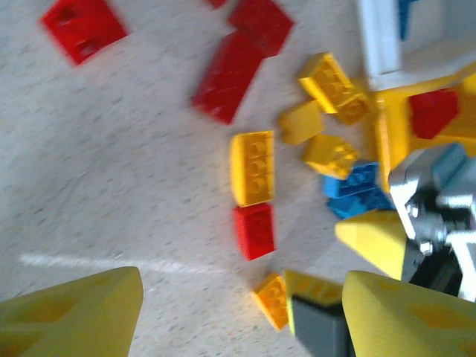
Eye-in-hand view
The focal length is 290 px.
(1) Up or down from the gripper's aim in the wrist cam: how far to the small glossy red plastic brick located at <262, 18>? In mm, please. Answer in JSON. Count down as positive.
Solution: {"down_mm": -82}
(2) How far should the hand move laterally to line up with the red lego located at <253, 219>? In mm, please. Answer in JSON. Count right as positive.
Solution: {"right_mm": 10}
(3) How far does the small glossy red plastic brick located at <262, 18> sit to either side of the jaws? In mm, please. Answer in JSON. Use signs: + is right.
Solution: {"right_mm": 14}
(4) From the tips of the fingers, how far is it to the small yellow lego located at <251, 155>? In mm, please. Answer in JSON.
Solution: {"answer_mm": 164}
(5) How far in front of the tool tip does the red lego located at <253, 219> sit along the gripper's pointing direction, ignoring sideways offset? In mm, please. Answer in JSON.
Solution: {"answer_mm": 150}
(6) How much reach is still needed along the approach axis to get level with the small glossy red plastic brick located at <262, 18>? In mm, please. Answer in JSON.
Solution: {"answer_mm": 191}
